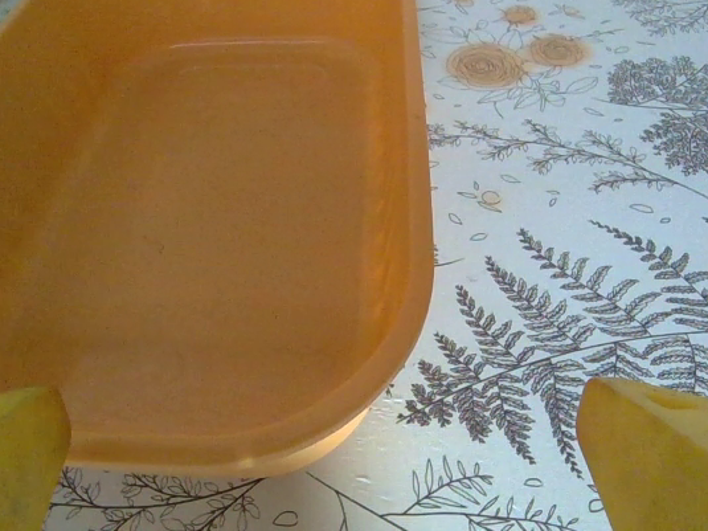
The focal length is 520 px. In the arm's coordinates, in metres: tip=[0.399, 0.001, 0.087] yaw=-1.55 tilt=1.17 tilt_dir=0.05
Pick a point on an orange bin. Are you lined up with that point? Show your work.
Orange bin: at (160, 199)
Spot straight below the gripper: (325, 424)
Offset right in the picture: about -0.072 m
Offset up in the picture: about 0.118 m
Picture right, in the arm's axes = (cos(yaw), sin(yaw)) = (cos(-1.55), sin(-1.55)) = (0.021, -1.000)
Picture up, in the arm's axes = (-sin(yaw), cos(yaw)) = (1.000, 0.021)
Move = offset right * picture right + offset up * picture up = -0.072 * (0.021, -1.000) + 0.118 * (1.000, 0.021) = (0.116, 0.074) m
Goal = tip + move = (0.399, 0.001) + (0.116, 0.074) = (0.515, 0.075) m
Length of the move = sqrt(0.116^2 + 0.074^2) = 0.138 m
Lined up (within 0.02 m)? 0.138 >= 0.02, so no
